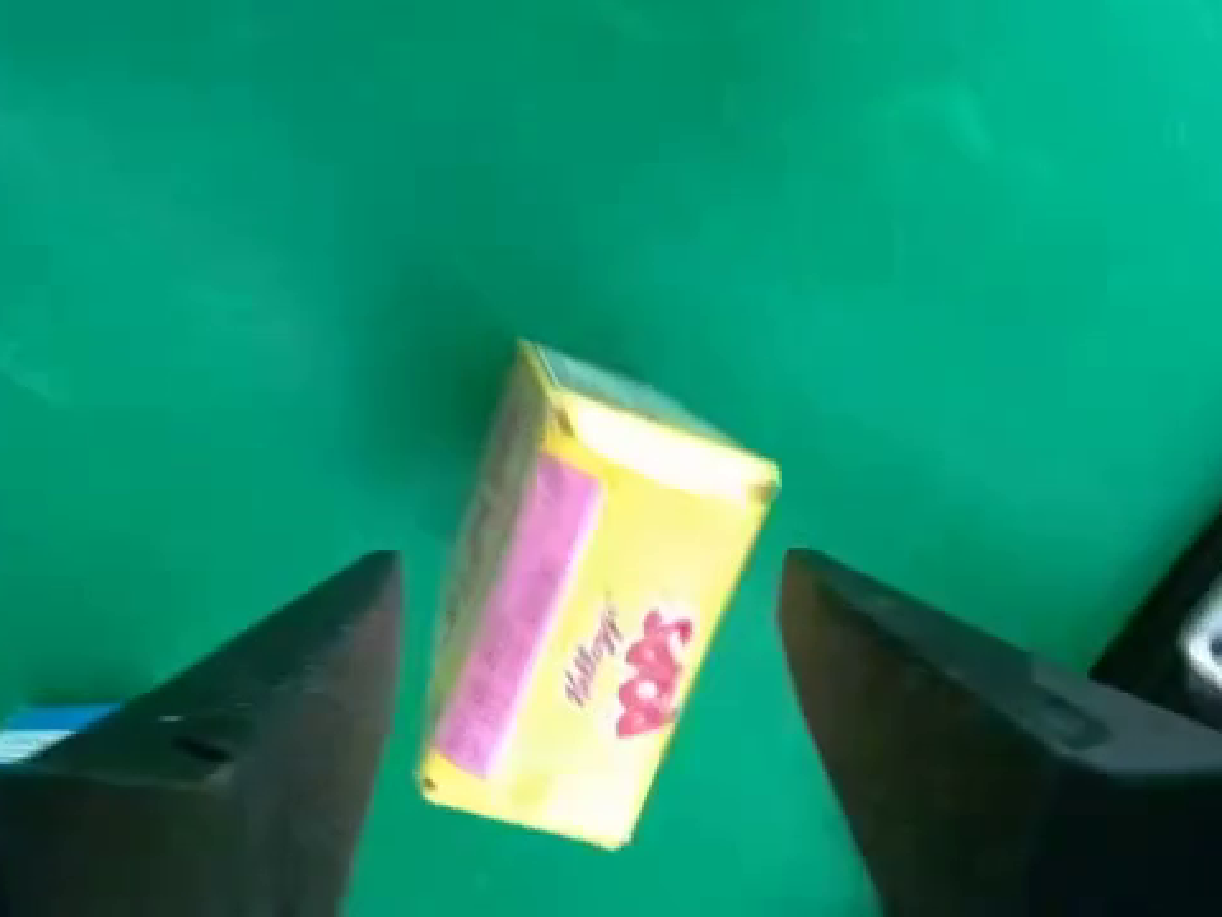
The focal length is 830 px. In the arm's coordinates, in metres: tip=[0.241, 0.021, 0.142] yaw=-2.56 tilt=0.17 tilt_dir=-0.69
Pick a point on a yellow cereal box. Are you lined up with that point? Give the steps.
Yellow cereal box: pixel (625, 497)
Spot straight below the gripper: (607, 546)
Gap right in the picture ~ 0.003 m
Gap up in the picture ~ 0.008 m
Picture right, in the arm's axes = (cos(yaw), sin(yaw)) = (cos(-2.56), sin(-2.56)) = (-0.836, -0.549)
Picture up, in the arm's axes = (-sin(yaw), cos(yaw)) = (0.549, -0.836)
Move = gap right * picture right + gap up * picture up = 0.003 * (-0.836, -0.549) + 0.008 * (0.549, -0.836) = (0.002, -0.008) m
Goal = tip + move = (0.241, 0.021) + (0.002, -0.008) = (0.243, 0.013) m
Distance to move = sqrt(0.002**2 + (-0.008)**2) = 0.008 m
Lined up (within 0.02 m)? 0.008 < 0.02, so yes
